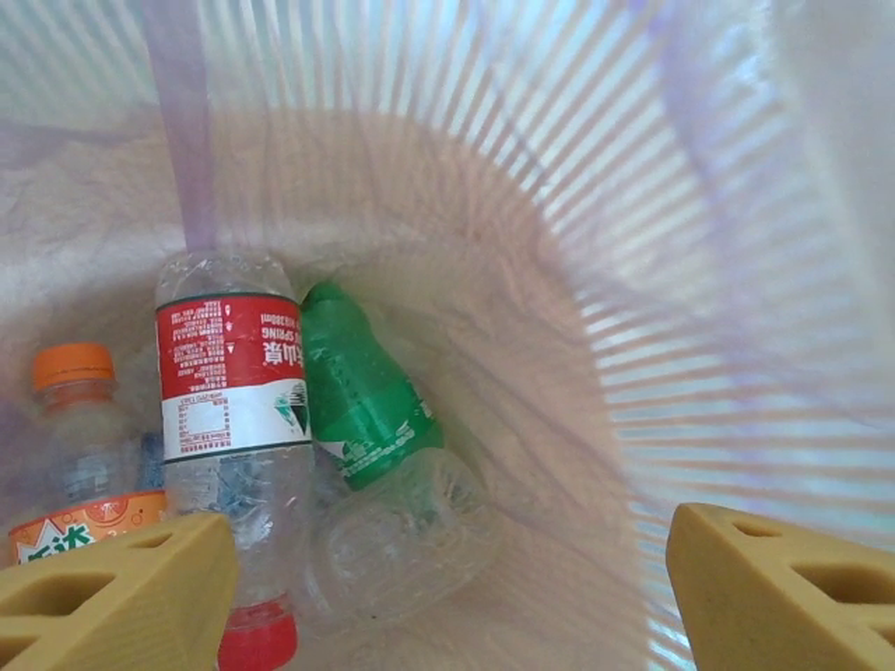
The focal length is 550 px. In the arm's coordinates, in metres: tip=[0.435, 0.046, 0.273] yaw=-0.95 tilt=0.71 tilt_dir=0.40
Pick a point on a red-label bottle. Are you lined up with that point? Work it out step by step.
Red-label bottle: at (231, 399)
Going straight down, the gripper lands at: (376, 484)
Gap right in the picture ≈ -0.062 m
Gap up in the picture ≈ 0.035 m
Picture right, in the arm's axes = (cos(yaw), sin(yaw)) = (cos(-0.95), sin(-0.95)) = (0.582, -0.813)
Picture up, in the arm's axes = (-sin(yaw), cos(yaw)) = (0.813, 0.582)
Move = gap right × picture right + gap up × picture up = -0.062 × (0.582, -0.813) + 0.035 × (0.813, 0.582) = (-0.008, 0.071) m
Target = tip + move = (0.435, 0.046) + (-0.008, 0.071) = (0.427, 0.117) m
Length of the move = √((-0.008)² + 0.071²) = 0.071 m
Lined up (within 0.02 m)? 0.071 ≥ 0.02, so no
